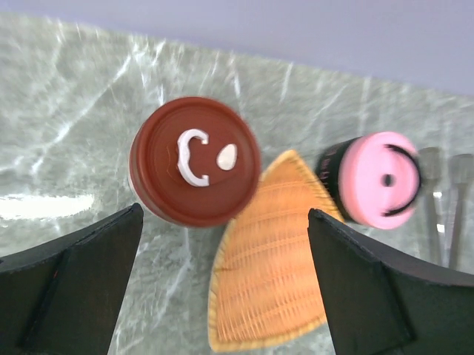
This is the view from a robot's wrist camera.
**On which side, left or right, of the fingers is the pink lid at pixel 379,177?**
Relative to the gripper, the pink lid at pixel 379,177 is on the right.

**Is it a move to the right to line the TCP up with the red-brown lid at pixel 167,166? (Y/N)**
N

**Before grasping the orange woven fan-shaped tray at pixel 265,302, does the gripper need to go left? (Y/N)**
N

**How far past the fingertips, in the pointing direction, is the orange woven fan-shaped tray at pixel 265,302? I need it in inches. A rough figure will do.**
In the pointing direction, the distance still to close between the jaws and the orange woven fan-shaped tray at pixel 265,302 is 1 inch.

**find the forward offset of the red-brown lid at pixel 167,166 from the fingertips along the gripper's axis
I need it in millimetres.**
For the fingertips to be even with the red-brown lid at pixel 167,166, the arm must advance 73 millimetres.

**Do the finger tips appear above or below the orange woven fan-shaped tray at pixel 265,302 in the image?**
The finger tips appear above the orange woven fan-shaped tray at pixel 265,302 in the image.

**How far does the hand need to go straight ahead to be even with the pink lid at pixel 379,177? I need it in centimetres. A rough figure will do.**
The remaining forward travel before the fingers are even with the pink lid at pixel 379,177 is 15 centimetres.

